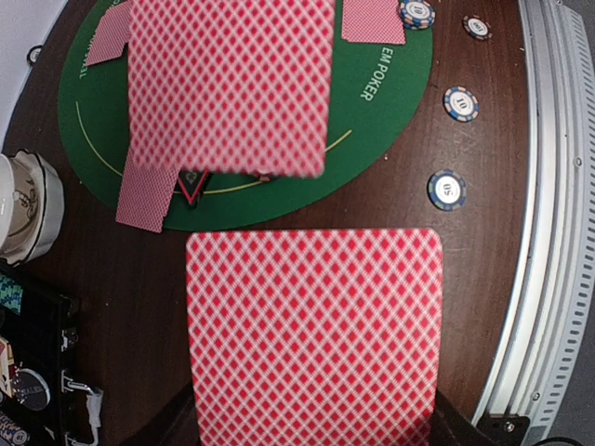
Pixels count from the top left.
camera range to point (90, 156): 29.5 centimetres.
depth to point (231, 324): 7.2 centimetres.
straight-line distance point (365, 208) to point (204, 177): 15.1 centimetres.
